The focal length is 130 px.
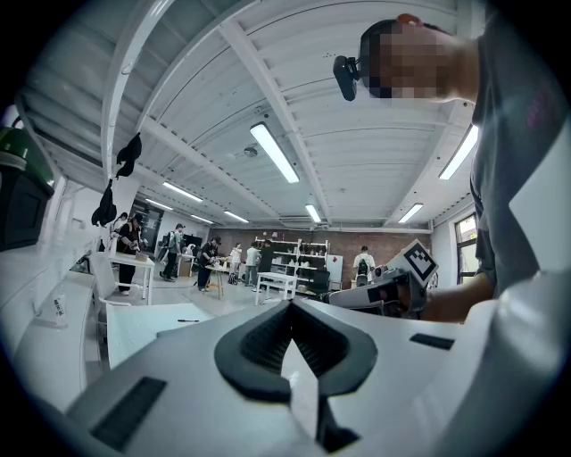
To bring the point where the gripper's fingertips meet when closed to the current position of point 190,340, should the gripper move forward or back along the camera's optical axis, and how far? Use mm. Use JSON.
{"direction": "back", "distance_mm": 60}

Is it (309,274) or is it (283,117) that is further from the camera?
(309,274)

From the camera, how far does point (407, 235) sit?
395.6 cm

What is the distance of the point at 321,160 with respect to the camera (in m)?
2.181

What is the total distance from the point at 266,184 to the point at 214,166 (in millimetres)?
1277

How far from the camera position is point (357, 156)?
192.9 cm

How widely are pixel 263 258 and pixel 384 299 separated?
4.379 m

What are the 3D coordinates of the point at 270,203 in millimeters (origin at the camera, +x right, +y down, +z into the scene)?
(-552, -900, 4407)

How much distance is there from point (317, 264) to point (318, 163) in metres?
3.233

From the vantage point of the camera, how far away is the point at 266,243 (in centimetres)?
471.0

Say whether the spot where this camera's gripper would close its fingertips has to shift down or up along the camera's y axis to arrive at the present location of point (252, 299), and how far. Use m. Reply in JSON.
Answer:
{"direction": "down", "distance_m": 1.774}

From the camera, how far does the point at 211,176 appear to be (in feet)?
9.834

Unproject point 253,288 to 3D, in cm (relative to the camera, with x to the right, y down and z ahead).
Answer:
(-115.9, 199.9, 438.0)

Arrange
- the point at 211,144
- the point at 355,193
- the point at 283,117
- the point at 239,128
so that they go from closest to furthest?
the point at 283,117 < the point at 239,128 < the point at 211,144 < the point at 355,193

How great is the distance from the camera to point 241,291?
12.562 feet

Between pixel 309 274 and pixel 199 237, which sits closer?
pixel 309 274

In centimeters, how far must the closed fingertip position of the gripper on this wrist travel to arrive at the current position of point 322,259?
456.1

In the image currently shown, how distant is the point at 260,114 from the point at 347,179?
6.681ft

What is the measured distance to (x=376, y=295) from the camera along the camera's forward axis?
16.6 cm

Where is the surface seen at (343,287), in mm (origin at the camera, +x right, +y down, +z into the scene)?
(1905, 1922, 4164)

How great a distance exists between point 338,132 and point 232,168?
2216 millimetres

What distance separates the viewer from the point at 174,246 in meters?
3.259

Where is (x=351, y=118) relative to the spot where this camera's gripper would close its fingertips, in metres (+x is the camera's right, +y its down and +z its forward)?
(0.804, -1.475, 1.198)

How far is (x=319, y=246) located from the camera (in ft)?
14.861

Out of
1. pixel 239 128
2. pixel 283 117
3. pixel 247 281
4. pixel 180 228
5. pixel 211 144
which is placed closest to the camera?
pixel 283 117

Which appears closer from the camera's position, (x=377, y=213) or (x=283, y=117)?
(x=283, y=117)

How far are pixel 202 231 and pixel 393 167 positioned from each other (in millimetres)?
6664
